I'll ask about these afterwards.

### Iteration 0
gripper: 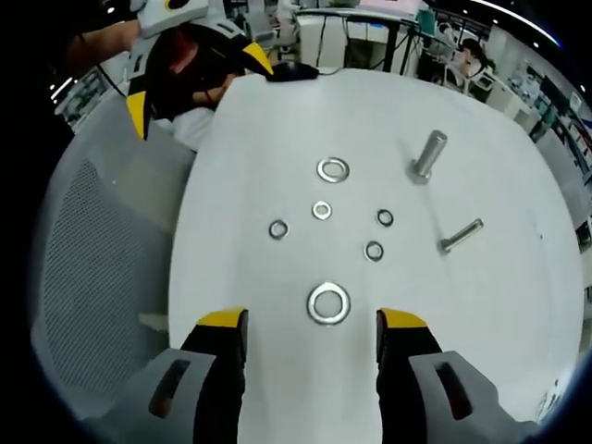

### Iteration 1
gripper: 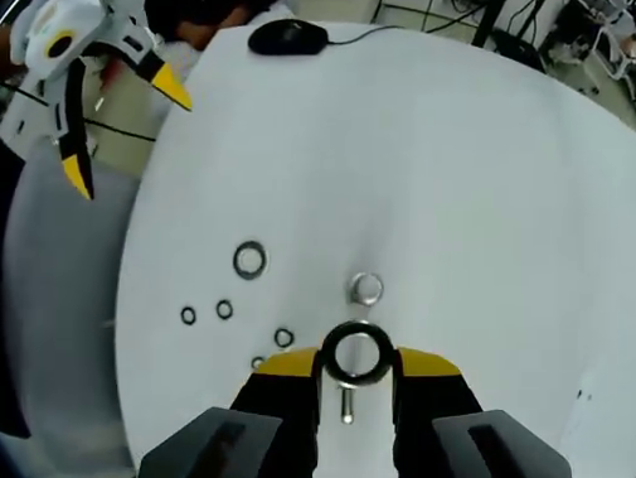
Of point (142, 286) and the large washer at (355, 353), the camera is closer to the large washer at (355, 353).
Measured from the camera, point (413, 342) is 21 cm away.
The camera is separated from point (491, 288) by 21 cm.
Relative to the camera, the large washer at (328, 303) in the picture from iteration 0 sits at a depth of 15 cm.
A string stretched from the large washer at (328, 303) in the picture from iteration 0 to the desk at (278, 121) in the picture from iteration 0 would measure 24 cm.
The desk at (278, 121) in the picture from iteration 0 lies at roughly 25 cm from the camera.
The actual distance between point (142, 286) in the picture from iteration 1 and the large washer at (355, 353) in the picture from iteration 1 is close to 23 cm.
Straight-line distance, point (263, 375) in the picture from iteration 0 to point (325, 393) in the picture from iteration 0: 5 cm.
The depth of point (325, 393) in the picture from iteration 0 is 11 cm.
